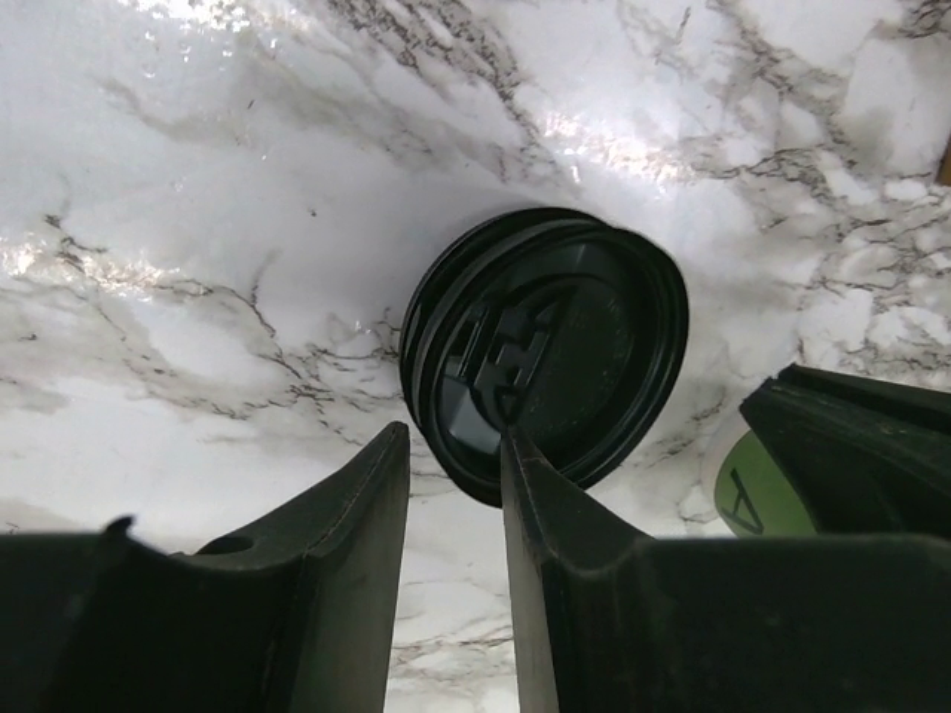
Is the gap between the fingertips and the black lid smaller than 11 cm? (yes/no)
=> Yes
